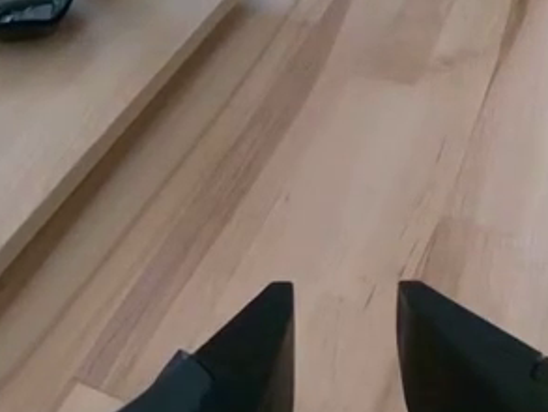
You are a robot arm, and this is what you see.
Query: Find the distance between the point at (374, 156) and the camera. Give it in centimetres.
Result: 37.8
Query: What's the distance from my viewpoint to the point at (354, 17) in centimetres?
Result: 47.5
Query: Compute the depth of the point at (485, 62) in camera coordinates. Give it in centimetres.
Result: 43.1
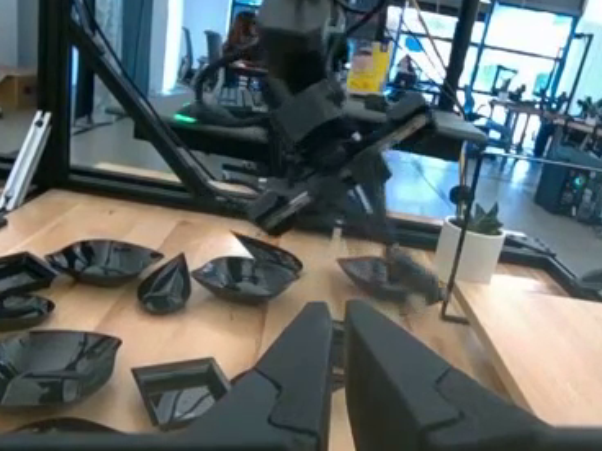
Query: Find the distance between the point at (439, 146) and the camera. Give it in centimetres.
Result: 103.0
Query: What's the distance from my viewpoint to the point at (388, 379) in centimetres?
Result: 7.6
Query: Compute the depth of the point at (449, 131) in camera coordinates. Give it in centimetres.
Result: 102.9
